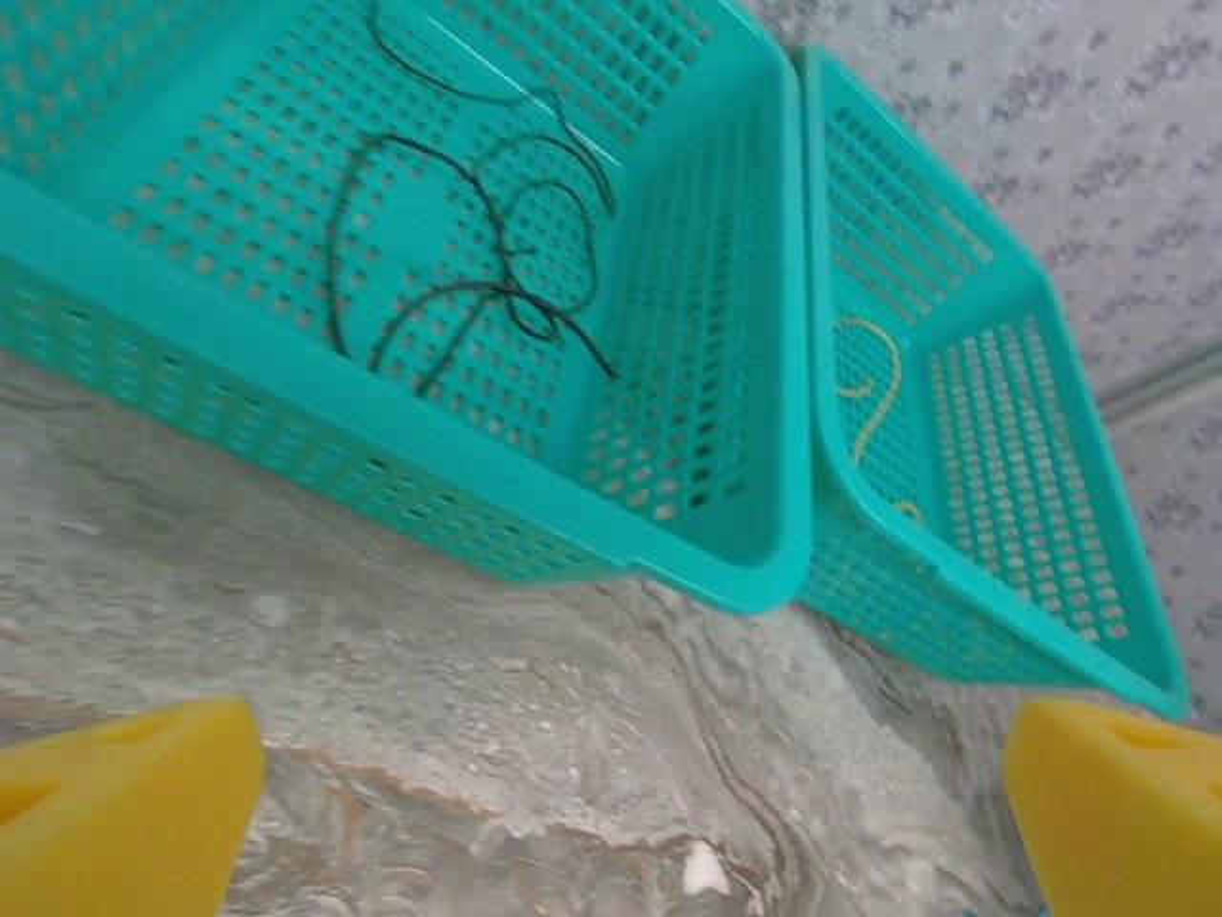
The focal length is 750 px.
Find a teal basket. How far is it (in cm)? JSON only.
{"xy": [940, 339], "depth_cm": 57.1}
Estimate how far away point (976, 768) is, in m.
0.40
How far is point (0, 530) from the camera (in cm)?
19.1
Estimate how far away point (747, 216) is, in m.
0.33
